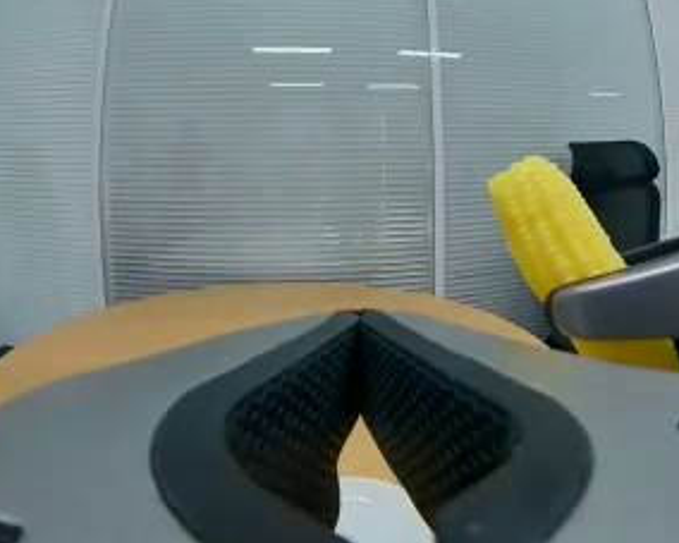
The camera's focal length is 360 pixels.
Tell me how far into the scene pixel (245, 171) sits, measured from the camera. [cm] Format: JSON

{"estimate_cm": 104.6}

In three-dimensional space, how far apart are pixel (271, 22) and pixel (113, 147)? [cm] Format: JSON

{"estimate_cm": 64.2}

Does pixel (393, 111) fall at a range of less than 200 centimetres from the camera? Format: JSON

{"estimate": true}

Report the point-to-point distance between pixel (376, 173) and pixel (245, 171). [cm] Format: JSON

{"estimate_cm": 40.5}

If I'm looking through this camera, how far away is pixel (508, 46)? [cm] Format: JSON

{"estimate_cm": 98.4}

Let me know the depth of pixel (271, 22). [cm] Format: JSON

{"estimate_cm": 91.3}

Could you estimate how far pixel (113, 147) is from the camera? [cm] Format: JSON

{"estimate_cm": 99.3}

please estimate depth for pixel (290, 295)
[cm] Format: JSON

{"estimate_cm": 104.0}

